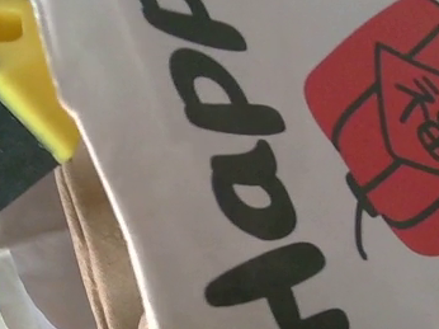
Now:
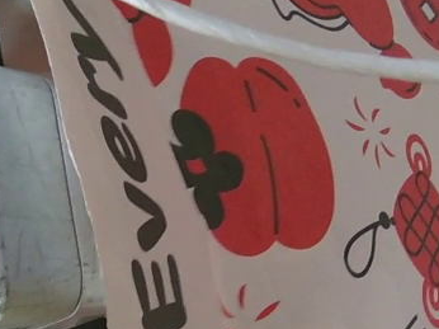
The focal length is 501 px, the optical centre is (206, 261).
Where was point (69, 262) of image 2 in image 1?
moved
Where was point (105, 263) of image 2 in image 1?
moved
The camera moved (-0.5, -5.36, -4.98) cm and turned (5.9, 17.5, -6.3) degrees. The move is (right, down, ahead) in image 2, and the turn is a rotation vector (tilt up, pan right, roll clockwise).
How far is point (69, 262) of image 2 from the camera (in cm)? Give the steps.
Same point in image 1: it moved, so can't triangulate
Estimated depth ~ 7.5 cm
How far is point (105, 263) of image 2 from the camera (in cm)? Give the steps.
Same point in image 1: it moved, so can't triangulate
Estimated depth ~ 7.7 cm
